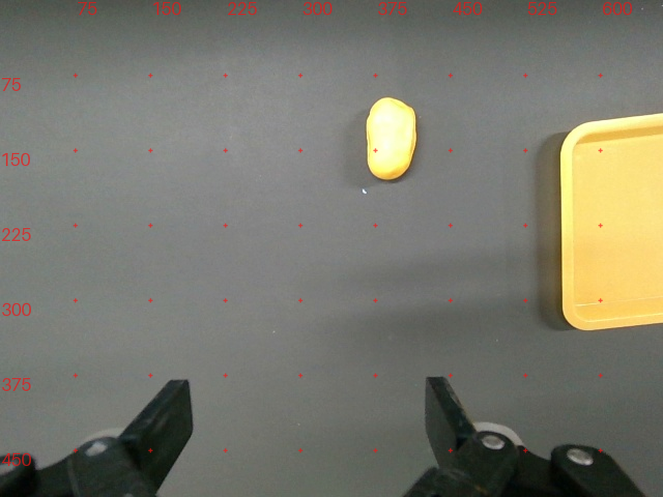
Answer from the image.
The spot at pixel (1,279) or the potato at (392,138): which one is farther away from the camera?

In terms of distance to the camera, between the spot at pixel (1,279) and the potato at (392,138) the larger belongs to the spot at pixel (1,279).

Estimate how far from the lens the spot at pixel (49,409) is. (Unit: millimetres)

Relative to the camera, the spot at pixel (49,409) sits at a depth of 566 mm.

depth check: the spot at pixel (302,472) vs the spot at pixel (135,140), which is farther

Ranking the spot at pixel (302,472) and the spot at pixel (135,140) by depth, the farther comes out as the spot at pixel (302,472).

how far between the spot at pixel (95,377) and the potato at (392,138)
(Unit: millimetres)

The direct distance between the spot at pixel (95,377) and the potato at (392,138) works out to 514 mm.

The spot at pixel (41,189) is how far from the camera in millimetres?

The spot at pixel (41,189) has a depth from the camera of 512 mm.

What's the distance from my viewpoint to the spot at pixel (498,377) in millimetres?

The z-distance from the camera to the spot at pixel (498,377) is 554 mm.

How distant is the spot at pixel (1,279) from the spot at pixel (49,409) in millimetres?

The spot at pixel (49,409) and the spot at pixel (1,279) sit about 195 mm from each other.

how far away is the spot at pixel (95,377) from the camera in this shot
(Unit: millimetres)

From the viewpoint of this photo, the spot at pixel (95,377) is 557 mm away.

